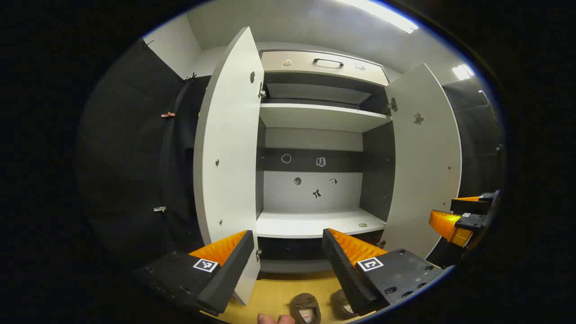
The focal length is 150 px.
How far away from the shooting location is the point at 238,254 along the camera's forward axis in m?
0.095

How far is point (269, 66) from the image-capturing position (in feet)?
1.369

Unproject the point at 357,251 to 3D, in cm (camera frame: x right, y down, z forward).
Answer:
(5.6, 8.0, 8.5)

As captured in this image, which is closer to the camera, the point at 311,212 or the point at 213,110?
the point at 213,110

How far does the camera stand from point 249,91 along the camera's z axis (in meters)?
0.290

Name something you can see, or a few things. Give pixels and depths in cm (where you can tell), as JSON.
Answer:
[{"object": "yellow floor", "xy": [274, 292]}, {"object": "cabinet", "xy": [315, 117], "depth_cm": 51.4}]

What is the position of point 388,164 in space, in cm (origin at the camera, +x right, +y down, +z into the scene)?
(38.7, -0.1, 45.5)

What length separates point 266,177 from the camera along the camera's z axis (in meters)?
0.671

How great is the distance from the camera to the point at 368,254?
0.078 m

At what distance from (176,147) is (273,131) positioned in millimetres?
705

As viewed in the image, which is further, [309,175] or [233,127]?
[309,175]

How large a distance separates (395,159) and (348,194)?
334mm

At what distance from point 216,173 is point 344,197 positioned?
2.124ft

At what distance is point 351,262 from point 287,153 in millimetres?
614

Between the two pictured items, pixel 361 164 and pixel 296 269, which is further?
pixel 361 164

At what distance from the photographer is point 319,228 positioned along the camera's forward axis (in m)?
0.442

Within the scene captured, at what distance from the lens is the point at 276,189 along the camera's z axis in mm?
669

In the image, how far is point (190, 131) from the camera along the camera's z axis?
815 mm
